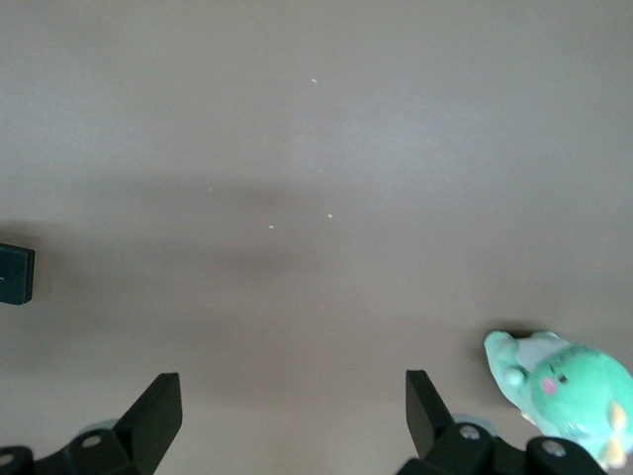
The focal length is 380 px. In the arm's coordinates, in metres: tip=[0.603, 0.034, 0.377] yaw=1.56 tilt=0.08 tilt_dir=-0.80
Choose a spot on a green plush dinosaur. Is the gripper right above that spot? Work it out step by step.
Green plush dinosaur: pixel (568, 386)
Spot straight below the gripper: (324, 235)
Gap right in the image ≈ 0.259 m
Gap up in the image ≈ -0.136 m
Image right, in the arm's axes = (cos(yaw), sin(yaw)) = (cos(1.56), sin(1.56)) = (0.011, 1.000)
Image up, in the arm's axes = (-sin(yaw), cos(yaw)) = (-1.000, 0.011)
Move = gap right * image right + gap up * image up = 0.259 * (0.011, 1.000) + (-0.136) * (-1.000, 0.011) = (0.139, 0.258) m
New position = tip + move = (0.603, 0.034) + (0.139, 0.258) = (0.742, 0.292) m
Length of the move = sqrt(0.139^2 + 0.258^2) = 0.293 m
Lined up (within 0.02 m)? 0.293 >= 0.02, so no
